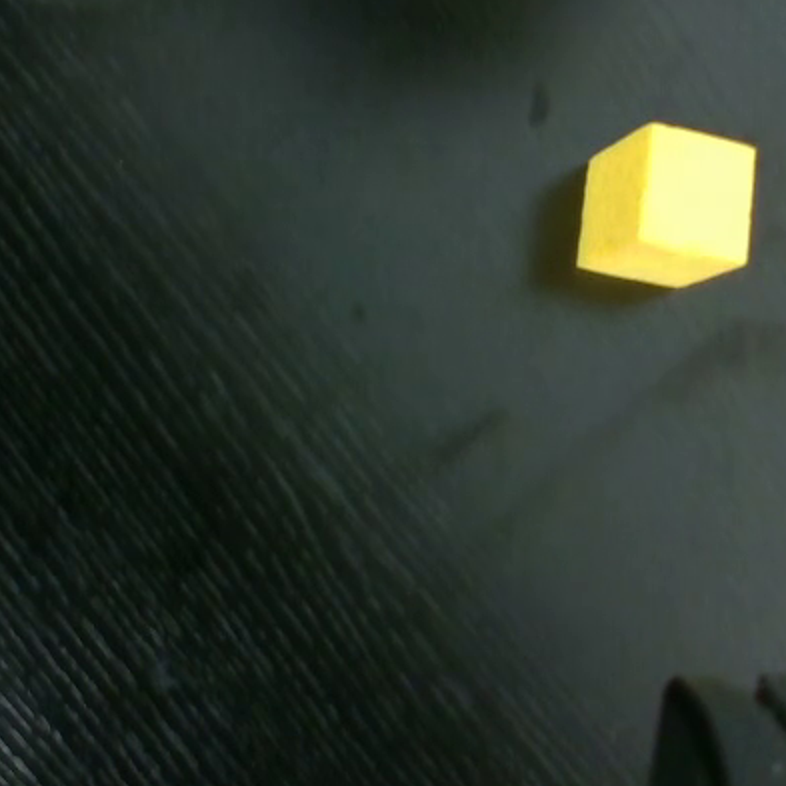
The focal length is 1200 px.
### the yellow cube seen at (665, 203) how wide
roughly 4.8 cm

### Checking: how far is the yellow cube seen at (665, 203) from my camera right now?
34.0 cm.

